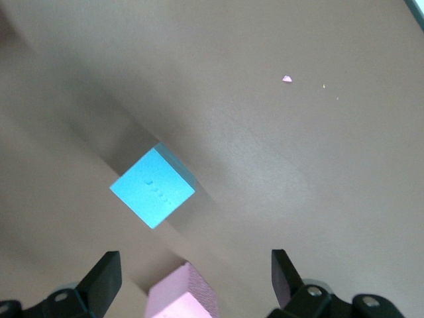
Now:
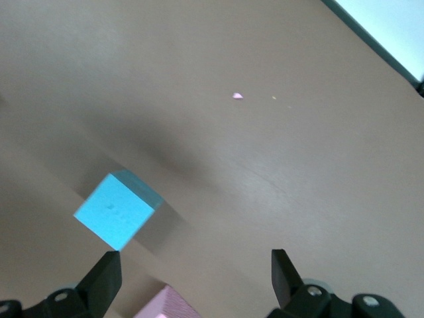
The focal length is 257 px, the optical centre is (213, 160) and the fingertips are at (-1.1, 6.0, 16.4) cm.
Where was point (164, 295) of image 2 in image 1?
[187, 272]
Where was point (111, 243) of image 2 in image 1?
[147, 220]
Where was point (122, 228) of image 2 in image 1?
[159, 206]
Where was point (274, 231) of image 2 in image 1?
[298, 221]
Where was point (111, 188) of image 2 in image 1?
[151, 163]
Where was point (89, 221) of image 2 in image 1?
[126, 196]
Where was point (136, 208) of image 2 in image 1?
[176, 186]
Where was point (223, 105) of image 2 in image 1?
[271, 86]
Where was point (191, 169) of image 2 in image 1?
[227, 149]
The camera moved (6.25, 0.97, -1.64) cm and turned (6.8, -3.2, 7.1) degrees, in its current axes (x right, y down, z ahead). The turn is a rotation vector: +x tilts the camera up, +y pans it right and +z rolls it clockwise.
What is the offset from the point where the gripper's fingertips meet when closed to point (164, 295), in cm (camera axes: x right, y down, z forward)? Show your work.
In image 1: (187, 272)
Lens distortion: small
With the camera's turn undone = (187, 272) rotated by (-6.8, 3.2, -7.1) degrees = (217, 312)
Disparity in x = 217 - 164 = 53 px
Pixels from centre = 217 - 213 = 4 px
Depth = (focal length * move right - pixels from centre * move ahead) / disparity = (257 * 6.25 - 4 * (-1.64)) / 53 = (1606.25 - (-6.56)) / 53 = 1612.81 / 53 = 30.4 cm
Right of the camera = (x - centre x) * depth / focal length = (164 - 213) * 30.4 / 257 = -5.8 cm
Down from the camera = (y - centre y) * depth / focal length = (295 - 160) * 30.4 / 257 = 16.0 cm
From the fingertips = (right, down, depth) - fingertips = (-5.8, 16.0, 30.4) - (-1.1, 6.0, 16.4) = (-4.7, 10.0, 14.0) cm
Would closing now pinch that exact spot? no
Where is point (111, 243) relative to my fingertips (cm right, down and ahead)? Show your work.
In image 1: (147, 220)
Lens distortion: small
With the camera's turn undone = (147, 220) rotated by (-6.8, 3.2, -7.1) degrees = (170, 259)
Disparity in x = 170 - 111 = 59 px
Pixels from centre = 170 - 213 = -43 px
Depth = (focal length * move right - pixels from centre * move ahead) / disparity = (257 * 6.25 - (-43) * (-1.64)) / 59 = (1606.25 - 70.52) / 59 = 1535.73 / 59 = 26.0 cm
Right of the camera = (x - centre x) * depth / focal length = (111 - 213) * 26.0 / 257 = -10.3 cm
Down from the camera = (y - centre y) * depth / focal length = (243 - 160) * 26.0 / 257 = 8.4 cm
From the fingertips = (right, down, depth) - fingertips = (-10.3, 8.4, 26.0) - (-1.1, 6.0, 16.4) = (-9.2, 2.4, 9.6) cm
Would closing now pinch that exact spot? no
